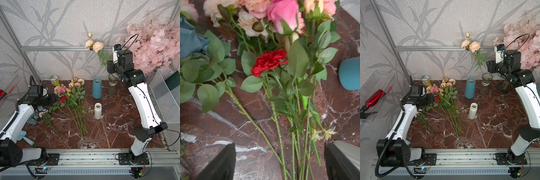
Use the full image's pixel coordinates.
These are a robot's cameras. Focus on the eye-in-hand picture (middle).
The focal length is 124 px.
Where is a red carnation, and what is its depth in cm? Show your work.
Pixel: (268, 61)
Endpoints: (252, 68), (286, 52)
Size in the image = sqrt((286 - 252)^2 + (68 - 52)^2) = 38 px
True size: about 6.6 cm
Depth = focal length * true size / size in the image = 124 * 6.6 / 38 = 21.5 cm
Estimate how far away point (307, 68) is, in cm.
22.4
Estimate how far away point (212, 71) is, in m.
0.213
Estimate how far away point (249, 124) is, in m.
0.272
